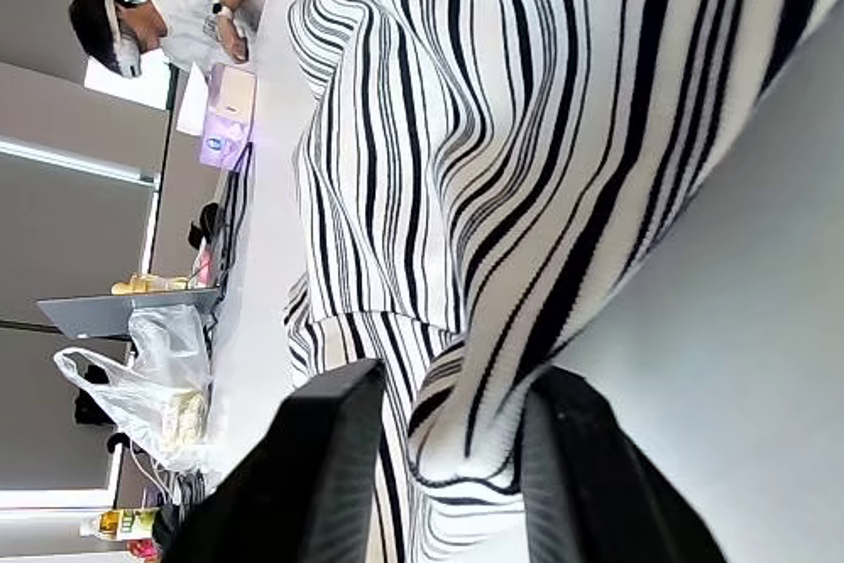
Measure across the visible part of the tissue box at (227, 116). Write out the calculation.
Actual span ≈ 14.9 cm
Opposite edges: (221, 168), (234, 69)
Apparent span = √((234 − 221)² + (168 − 69)²) = 100 px
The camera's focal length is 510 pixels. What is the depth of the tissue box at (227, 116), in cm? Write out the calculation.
Depth = focal length × actual span ÷ apparent span = 510 × 14.9 ÷ 100 = 76.0 cm
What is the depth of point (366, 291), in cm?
20.8
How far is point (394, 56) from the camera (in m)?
0.192
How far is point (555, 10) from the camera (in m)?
0.129
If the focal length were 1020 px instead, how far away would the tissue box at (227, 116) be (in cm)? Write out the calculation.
Depth = focal length × actual span ÷ apparent span = 1020 × 14.9 ÷ 100 = 152.0 cm
